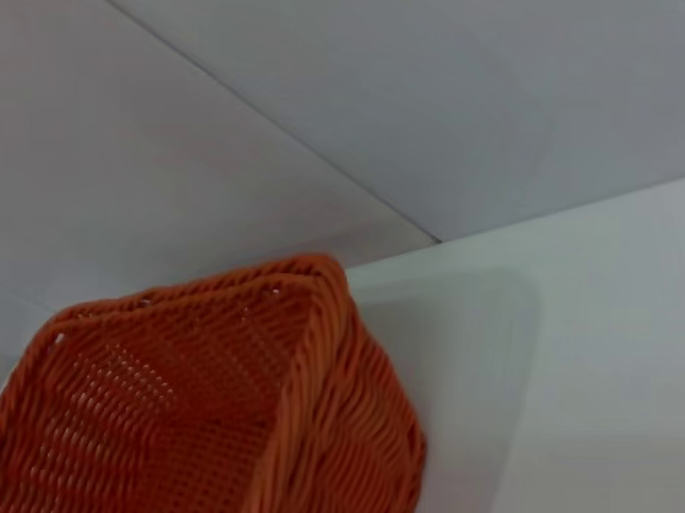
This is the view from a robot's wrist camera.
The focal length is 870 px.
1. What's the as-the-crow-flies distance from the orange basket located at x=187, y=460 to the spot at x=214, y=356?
~8.6 centimeters
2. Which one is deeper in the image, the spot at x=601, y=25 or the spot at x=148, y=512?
the spot at x=148, y=512
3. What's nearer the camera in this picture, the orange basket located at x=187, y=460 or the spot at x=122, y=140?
the spot at x=122, y=140
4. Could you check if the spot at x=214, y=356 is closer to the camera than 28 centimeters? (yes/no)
no
